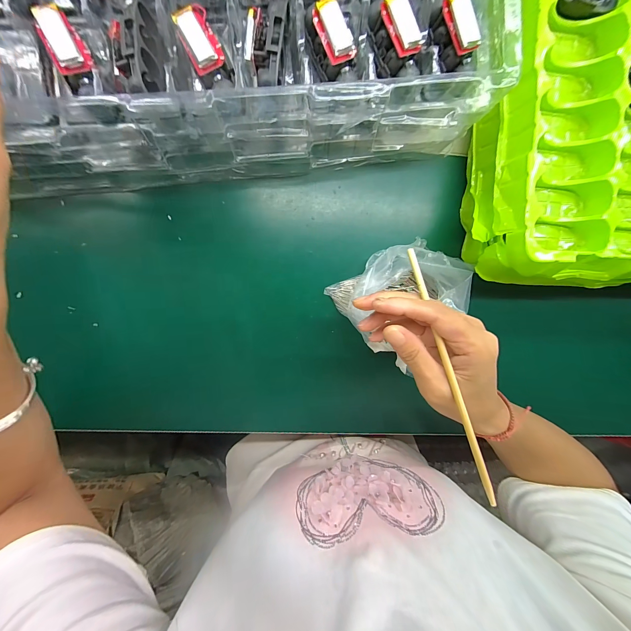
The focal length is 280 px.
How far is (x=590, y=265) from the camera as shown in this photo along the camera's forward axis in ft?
0.833

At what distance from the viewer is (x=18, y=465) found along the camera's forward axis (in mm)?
213

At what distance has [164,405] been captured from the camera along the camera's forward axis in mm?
313

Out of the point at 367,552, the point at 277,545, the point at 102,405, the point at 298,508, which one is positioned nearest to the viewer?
the point at 367,552

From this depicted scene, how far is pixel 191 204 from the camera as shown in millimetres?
271

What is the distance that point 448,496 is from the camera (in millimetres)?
253

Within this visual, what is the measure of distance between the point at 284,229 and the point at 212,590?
0.956 ft

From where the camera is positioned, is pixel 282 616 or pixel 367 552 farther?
pixel 367 552

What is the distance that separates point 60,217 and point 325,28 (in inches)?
10.66

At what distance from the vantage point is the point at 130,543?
59.2cm

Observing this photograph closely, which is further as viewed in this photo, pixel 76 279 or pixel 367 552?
pixel 76 279

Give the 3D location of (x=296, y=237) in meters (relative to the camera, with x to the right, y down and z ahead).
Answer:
(-0.019, -0.078, 0.282)

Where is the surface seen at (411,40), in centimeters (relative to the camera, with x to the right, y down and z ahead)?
(6.4, -18.2, 18.8)

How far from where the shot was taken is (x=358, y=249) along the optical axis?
292 mm

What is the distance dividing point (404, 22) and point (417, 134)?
9.3 centimetres

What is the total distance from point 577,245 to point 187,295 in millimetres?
372

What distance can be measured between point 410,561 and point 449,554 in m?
0.035

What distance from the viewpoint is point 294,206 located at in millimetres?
279

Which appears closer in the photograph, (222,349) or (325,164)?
(325,164)

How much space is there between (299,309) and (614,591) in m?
0.299

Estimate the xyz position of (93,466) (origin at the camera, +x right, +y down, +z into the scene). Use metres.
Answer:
(-0.695, 0.472, 0.888)

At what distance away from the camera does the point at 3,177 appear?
5.50 inches

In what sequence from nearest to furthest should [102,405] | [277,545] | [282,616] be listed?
[282,616] < [277,545] < [102,405]
